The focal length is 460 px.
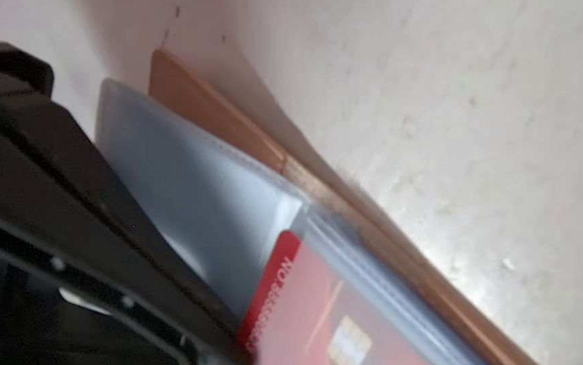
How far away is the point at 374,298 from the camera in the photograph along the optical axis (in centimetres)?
8.7

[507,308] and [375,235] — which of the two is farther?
[375,235]

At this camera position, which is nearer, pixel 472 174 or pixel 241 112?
pixel 472 174

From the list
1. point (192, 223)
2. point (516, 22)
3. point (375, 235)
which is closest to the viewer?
point (516, 22)

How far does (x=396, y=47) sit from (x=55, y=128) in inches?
3.22

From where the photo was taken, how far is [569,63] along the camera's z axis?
0.218 ft

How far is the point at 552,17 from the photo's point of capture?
0.225ft

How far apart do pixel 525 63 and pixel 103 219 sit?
9.4 cm

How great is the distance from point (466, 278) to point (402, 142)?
1.11 inches

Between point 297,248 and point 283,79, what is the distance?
40mm

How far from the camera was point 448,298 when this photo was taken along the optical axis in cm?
8.2

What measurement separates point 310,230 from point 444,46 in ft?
0.14

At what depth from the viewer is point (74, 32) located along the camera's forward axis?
21.5cm

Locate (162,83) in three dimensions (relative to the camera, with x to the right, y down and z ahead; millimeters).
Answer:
(-36, -25, 148)

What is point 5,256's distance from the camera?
0.10m

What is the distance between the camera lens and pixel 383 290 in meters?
0.09

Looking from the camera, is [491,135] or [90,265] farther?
[90,265]

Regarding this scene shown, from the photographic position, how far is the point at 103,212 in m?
0.11

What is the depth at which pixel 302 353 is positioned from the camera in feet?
0.33

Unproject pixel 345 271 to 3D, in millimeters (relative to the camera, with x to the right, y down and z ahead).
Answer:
(11, 17, 92)

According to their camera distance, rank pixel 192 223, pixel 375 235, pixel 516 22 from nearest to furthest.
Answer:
pixel 516 22
pixel 375 235
pixel 192 223

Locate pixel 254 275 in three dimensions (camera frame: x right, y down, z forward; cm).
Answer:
(-0.9, 2.2, 11.3)

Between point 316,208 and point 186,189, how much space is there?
4.3 centimetres
